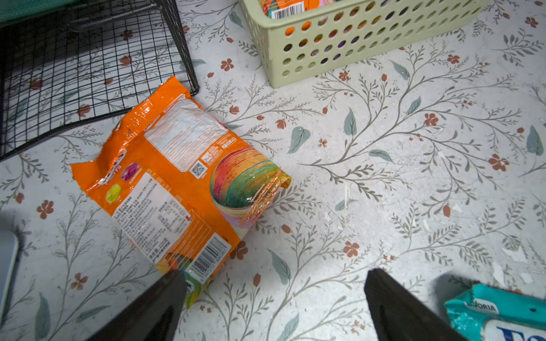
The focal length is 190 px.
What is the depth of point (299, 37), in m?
0.166
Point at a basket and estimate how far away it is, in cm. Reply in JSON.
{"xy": [310, 43], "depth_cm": 17.6}
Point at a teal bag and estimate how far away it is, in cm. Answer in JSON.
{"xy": [490, 314], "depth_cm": 15.0}
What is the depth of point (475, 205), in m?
0.185
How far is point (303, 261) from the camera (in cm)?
17.4
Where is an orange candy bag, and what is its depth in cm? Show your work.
Pixel: (184, 185)
Opposite edges: (124, 117), (239, 242)
Apparent size = √((239 − 124)² + (242 − 117)²) = 170 px
Physical size ≈ 15.8 cm
Depth = focal length × physical size ÷ apparent size = 190 × 15.8 ÷ 170 = 17.7 cm
